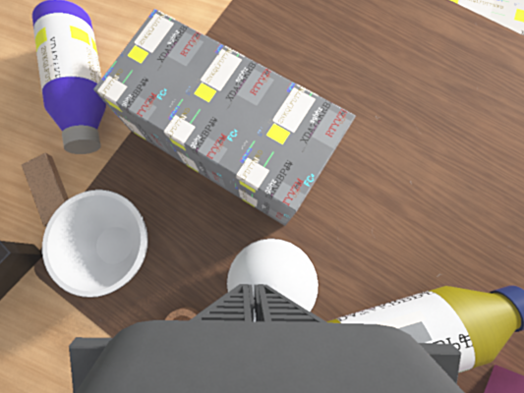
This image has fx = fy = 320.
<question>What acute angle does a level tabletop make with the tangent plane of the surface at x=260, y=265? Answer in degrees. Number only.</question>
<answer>29</answer>
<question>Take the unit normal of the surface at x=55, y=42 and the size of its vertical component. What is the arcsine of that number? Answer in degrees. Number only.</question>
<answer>85</answer>
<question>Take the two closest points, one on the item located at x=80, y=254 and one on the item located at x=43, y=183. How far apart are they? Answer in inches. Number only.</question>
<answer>0.7</answer>
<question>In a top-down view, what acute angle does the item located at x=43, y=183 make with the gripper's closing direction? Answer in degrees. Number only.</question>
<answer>63</answer>
